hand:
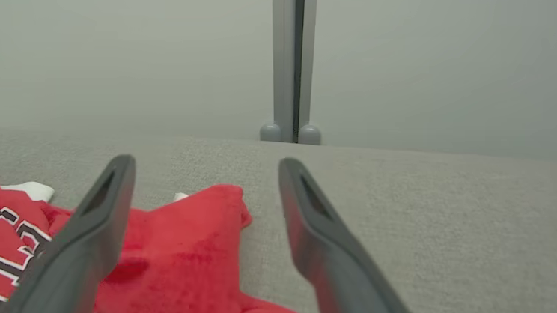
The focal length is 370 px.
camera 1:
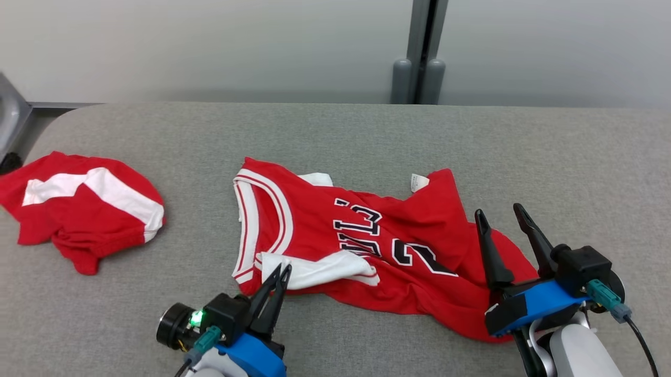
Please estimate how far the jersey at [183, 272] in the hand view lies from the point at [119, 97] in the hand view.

0.626 meters

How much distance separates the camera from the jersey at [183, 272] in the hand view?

0.160 meters

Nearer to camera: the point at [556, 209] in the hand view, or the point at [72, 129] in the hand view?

the point at [556, 209] in the hand view

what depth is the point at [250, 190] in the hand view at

0.303 meters

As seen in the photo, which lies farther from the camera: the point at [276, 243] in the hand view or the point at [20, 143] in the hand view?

the point at [20, 143] in the hand view

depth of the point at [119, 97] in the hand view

0.694 meters

